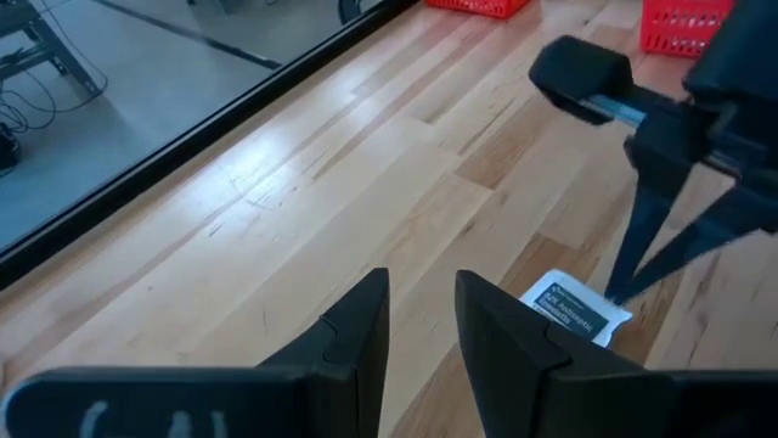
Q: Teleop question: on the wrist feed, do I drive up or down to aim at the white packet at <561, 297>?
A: Down
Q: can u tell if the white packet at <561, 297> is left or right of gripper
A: Right
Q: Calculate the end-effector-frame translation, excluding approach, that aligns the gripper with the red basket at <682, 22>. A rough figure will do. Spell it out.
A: Two hundred fifty-seven millimetres to the right; one hundred six millimetres up
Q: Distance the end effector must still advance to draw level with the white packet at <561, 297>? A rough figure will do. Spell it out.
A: Eighty-four millimetres
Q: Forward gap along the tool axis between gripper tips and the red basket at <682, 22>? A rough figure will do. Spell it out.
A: Three hundred six millimetres
